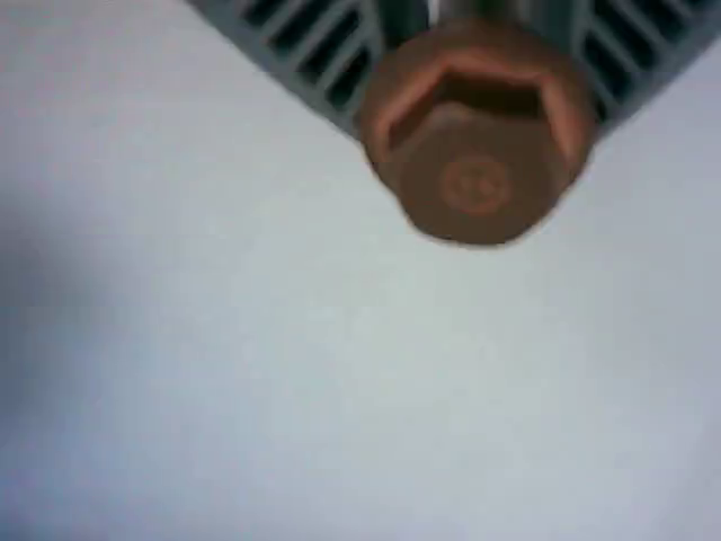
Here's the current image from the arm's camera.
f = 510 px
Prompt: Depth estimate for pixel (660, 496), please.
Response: around 23.3 cm

